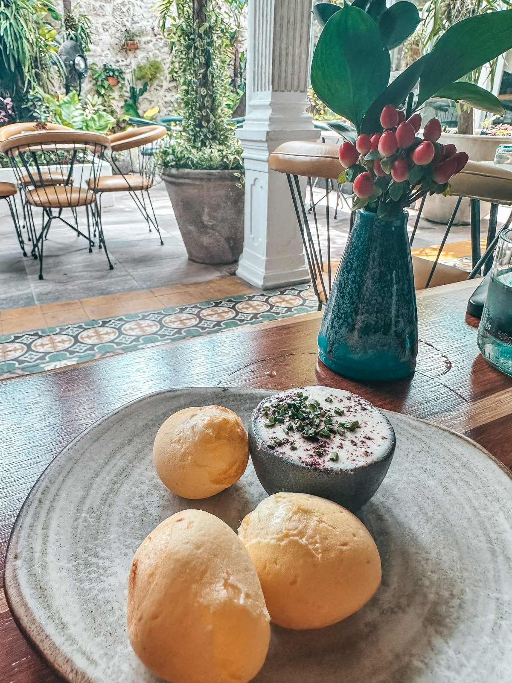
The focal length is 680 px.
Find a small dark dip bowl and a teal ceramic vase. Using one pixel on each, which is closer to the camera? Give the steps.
Small dark dip bowl: pixel (321, 449), depth ≈ 40.3 cm
Teal ceramic vase: pixel (373, 305), depth ≈ 55.9 cm
Depths: 40.3 < 55.9
Closer to the camera: small dark dip bowl
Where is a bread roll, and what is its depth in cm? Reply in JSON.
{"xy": [310, 558], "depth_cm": 34.8}
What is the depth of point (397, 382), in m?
0.585
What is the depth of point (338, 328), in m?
0.577
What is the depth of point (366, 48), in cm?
49.1
